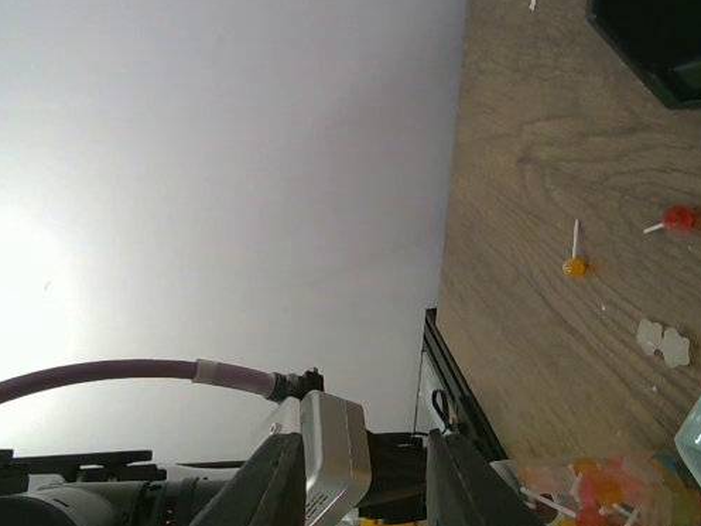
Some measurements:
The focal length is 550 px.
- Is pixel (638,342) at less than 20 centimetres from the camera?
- nope
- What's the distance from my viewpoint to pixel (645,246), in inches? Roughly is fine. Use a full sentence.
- Pixel (645,246) sits 13 inches from the camera.
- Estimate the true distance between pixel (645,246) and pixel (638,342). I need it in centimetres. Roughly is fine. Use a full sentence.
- The straight-line distance between pixel (645,246) and pixel (638,342) is 6 centimetres.
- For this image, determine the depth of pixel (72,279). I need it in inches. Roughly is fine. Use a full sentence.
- Pixel (72,279) sits 30 inches from the camera.
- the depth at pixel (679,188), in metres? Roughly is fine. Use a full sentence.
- Measured from the camera, pixel (679,188) is 0.30 metres away.
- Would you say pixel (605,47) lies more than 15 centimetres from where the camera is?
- yep
